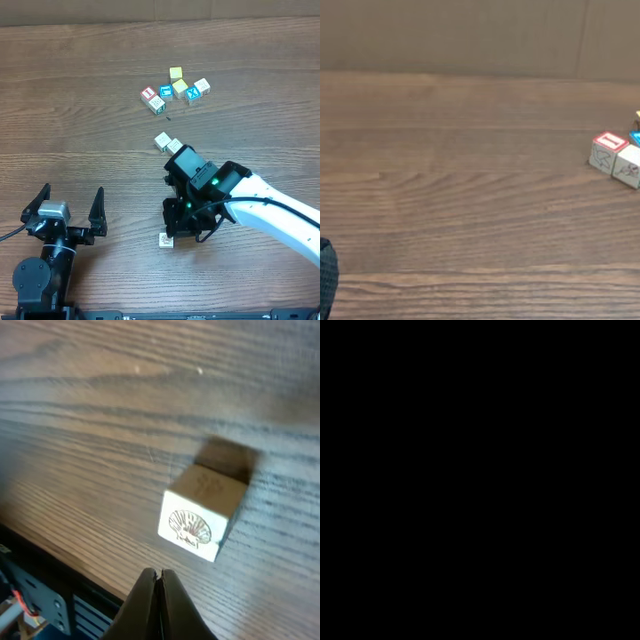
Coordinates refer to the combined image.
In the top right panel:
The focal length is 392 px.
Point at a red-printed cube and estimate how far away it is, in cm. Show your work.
Pixel: (605, 149)
Edges: (595, 167), (615, 135)
Size in the image = sqrt((615 - 595)**2 + (167 - 135)**2) = 38 px
True size ~ 4.2 cm
Distance from the camera = focal length * true size / size in the image = 392 * 4.2 / 38 = 43.3 cm
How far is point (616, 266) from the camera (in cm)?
31.1
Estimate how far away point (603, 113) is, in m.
0.541
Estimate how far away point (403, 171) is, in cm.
39.1
